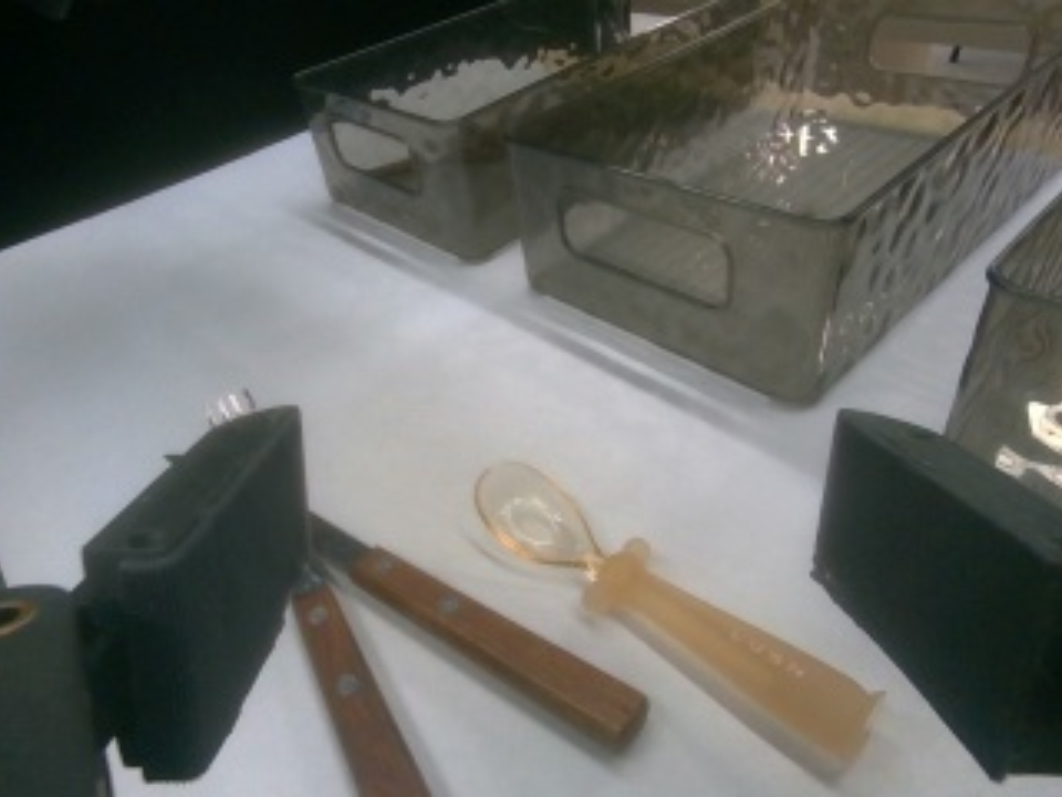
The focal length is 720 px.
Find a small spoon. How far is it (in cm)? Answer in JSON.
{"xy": [788, 692], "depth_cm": 17.6}
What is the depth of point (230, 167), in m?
0.54
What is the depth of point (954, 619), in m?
0.08
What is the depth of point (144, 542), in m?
0.07
